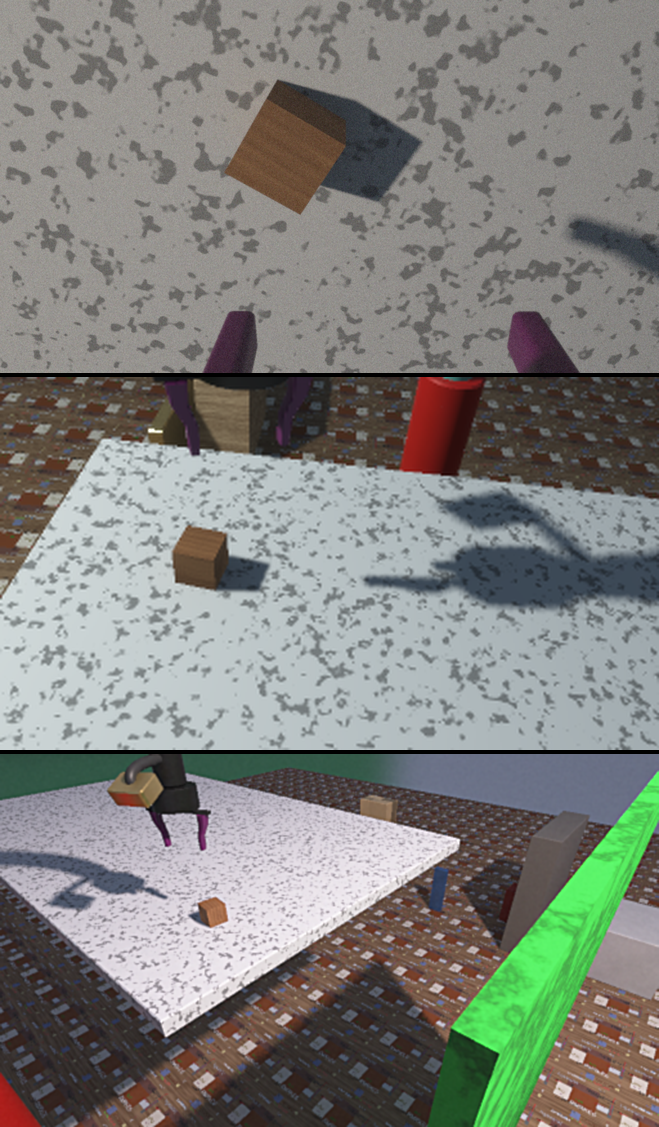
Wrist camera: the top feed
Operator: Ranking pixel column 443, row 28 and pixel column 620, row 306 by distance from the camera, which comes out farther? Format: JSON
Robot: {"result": "pixel column 620, row 306"}
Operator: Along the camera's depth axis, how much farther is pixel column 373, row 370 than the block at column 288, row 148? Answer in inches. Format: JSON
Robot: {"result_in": 3.5}
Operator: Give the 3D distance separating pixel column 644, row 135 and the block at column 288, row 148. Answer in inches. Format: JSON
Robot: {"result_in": 6.3}
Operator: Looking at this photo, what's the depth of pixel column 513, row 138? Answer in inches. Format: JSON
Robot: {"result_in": 9.2}
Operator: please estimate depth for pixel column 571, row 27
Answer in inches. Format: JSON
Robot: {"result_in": 8.5}
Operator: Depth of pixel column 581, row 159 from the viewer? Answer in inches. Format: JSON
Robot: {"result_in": 9.4}
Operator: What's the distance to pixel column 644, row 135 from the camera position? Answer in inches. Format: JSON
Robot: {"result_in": 9.1}
